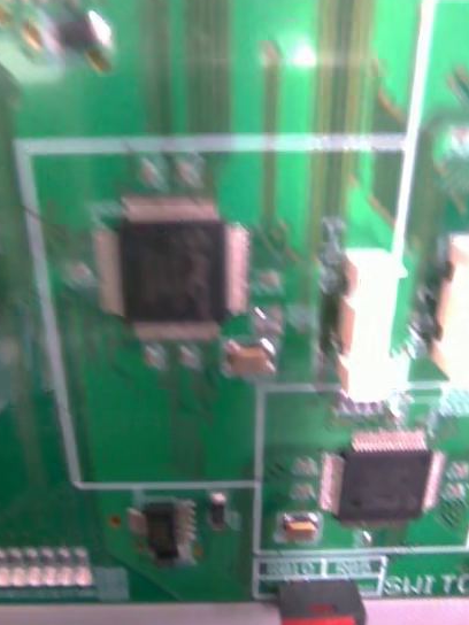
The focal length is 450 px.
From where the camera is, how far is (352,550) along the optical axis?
0.06 metres

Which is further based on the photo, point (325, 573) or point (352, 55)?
point (325, 573)

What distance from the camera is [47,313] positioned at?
0.139 feet

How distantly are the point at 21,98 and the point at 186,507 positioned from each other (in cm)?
4.5

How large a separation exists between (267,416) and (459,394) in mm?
20

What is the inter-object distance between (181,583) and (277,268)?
4.3cm

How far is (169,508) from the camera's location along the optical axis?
52mm

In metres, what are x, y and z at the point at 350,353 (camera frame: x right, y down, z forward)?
(0.011, 0.004, 0.043)

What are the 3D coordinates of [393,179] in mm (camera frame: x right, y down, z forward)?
(14, -11, 39)

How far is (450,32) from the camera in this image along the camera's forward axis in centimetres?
3.5

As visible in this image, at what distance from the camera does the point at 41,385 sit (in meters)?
0.04

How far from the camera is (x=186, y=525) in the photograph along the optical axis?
0.05 meters

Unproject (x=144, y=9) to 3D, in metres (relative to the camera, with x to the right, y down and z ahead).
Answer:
(-0.007, -0.023, 0.033)

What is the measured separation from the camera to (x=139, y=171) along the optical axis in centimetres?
3.8

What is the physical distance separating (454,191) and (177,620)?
2.44 inches

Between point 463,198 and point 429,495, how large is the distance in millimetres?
34

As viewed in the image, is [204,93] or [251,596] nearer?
[204,93]

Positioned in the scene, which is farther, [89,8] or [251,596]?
[251,596]

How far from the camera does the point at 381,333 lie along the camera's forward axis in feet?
0.14

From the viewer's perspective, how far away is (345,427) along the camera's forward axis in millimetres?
48
